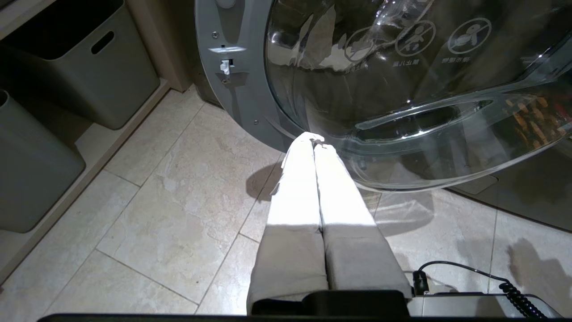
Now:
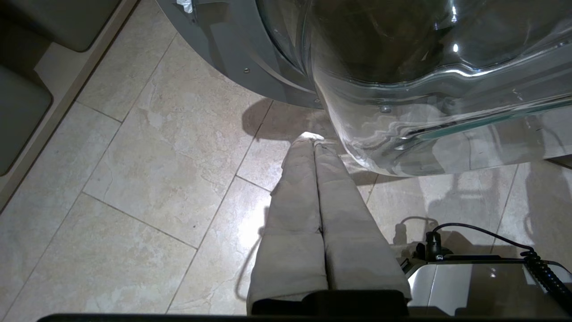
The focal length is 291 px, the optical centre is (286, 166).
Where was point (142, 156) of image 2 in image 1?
[155, 216]
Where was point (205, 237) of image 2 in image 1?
[207, 292]
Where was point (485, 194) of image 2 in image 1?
[470, 249]
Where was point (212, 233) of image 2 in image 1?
[213, 288]
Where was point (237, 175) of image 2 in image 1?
[240, 233]
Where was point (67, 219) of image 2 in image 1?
[76, 275]
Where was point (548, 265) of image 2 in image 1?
[528, 298]
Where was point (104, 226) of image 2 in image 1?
[111, 282]
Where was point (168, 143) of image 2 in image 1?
[179, 204]
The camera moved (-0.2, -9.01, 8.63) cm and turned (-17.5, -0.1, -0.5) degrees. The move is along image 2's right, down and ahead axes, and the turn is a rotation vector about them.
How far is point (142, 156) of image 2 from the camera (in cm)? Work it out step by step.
In image 1: (155, 216)
Lens distortion: small
Without the rotation = (155, 216) rotated by (17.5, 0.1, 0.5) degrees = (156, 125)
Disparity in y = 125 − 156 = -31 px
Pixels from centre = 125 − 166 = -41 px
Depth = (focal length × move down − pixels from centre × move ahead) / disparity = (291 × (-9.01) − (-41) × 8.63) / (-31) = (-2621.91 − (-353.83)) / (-31) = -2268.08 / (-31) = 73.2 cm
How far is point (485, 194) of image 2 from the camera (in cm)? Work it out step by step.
In image 1: (470, 249)
Lens distortion: small
Without the rotation = (470, 249) rotated by (17.5, 0.1, 0.5) degrees = (463, 160)
Disparity in y = 160 − 194 = -34 px
Pixels from centre = 160 − 166 = -6 px
Depth = (focal length × move down − pixels from centre × move ahead) / disparity = (291 × (-9.01) − (-6) × 8.63) / (-34) = (-2621.91 − (-51.78)) / (-34) = -2570.13 / (-34) = 75.6 cm
